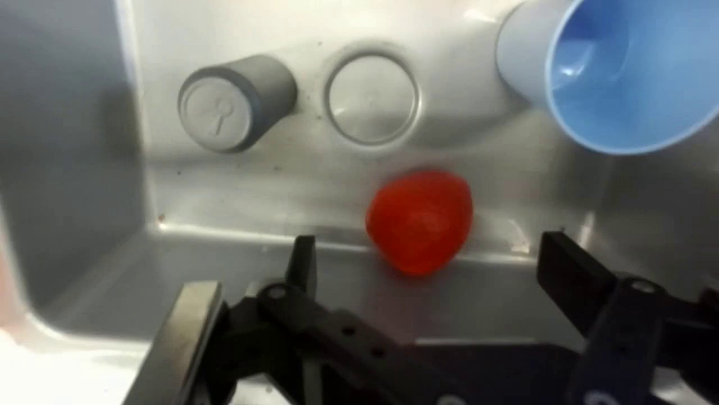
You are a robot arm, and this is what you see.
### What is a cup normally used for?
Holding drinks

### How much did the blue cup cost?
The photo doesn't show what the cup cost, so I can't tell.

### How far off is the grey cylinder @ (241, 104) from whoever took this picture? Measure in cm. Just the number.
13.1

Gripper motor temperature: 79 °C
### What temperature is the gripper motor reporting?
The gripper motor is reporting 79 °C.

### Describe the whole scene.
A robot gripper with black fingers is positioned over a grey metal basin that looks like a sink. Inside are a rounded red object, a grey cylindrical object and a light blue cup lying on its side, with a round fitting in the basin's surface.

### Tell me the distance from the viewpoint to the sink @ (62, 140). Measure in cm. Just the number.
15.2

